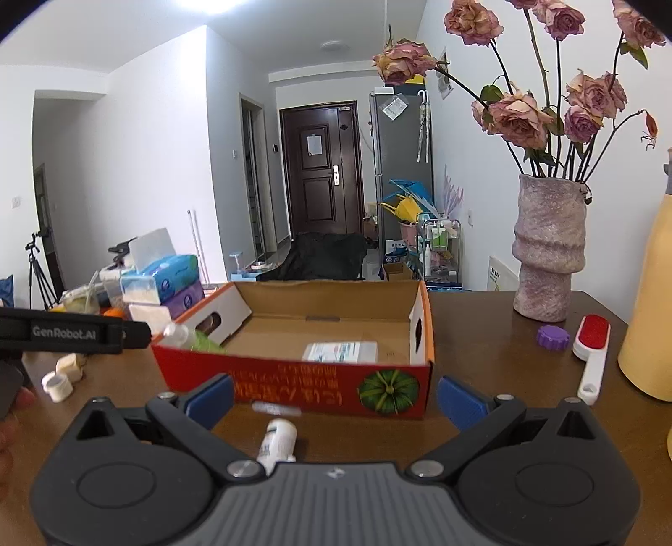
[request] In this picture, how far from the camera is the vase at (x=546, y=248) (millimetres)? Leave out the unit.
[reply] 405
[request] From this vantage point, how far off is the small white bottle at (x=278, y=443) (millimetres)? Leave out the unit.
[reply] 251
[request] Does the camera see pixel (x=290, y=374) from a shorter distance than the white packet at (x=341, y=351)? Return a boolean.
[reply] true
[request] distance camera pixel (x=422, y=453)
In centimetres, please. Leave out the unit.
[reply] 25.8
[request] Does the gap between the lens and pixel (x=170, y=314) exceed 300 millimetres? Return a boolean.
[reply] true
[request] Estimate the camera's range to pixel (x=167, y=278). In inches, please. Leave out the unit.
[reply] 19.4
